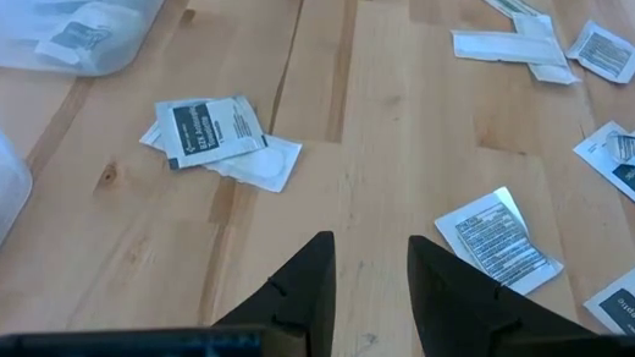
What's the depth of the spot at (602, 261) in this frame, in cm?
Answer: Approx. 21.0 cm
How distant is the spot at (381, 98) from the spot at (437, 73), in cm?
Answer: Approx. 5.2 cm
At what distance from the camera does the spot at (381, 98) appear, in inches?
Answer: Approx. 10.6 in
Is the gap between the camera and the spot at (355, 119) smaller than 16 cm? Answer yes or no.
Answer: No
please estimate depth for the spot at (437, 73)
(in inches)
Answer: Approx. 11.2 in
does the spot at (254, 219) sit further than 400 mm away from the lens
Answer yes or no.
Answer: No
